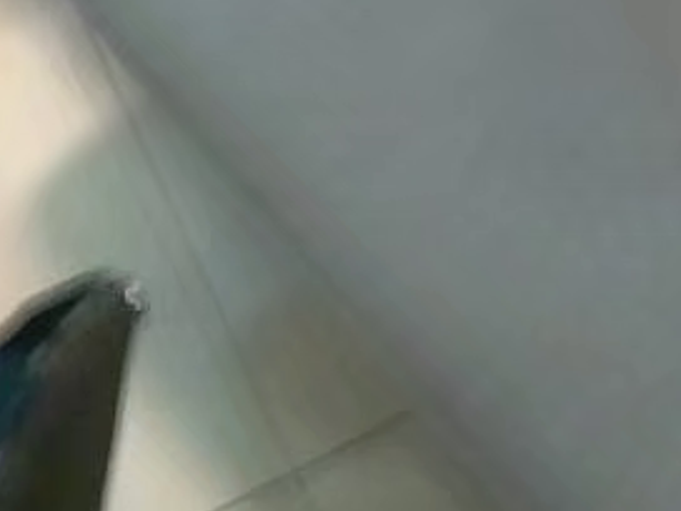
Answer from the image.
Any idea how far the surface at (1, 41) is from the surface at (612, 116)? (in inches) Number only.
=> 23.7
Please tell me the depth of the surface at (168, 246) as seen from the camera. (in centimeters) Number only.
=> 79.9
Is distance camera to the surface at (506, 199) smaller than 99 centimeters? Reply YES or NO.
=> YES
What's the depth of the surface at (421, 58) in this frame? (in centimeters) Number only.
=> 42.5
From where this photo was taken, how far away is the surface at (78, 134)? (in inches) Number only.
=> 32.3
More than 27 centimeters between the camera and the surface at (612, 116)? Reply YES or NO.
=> YES
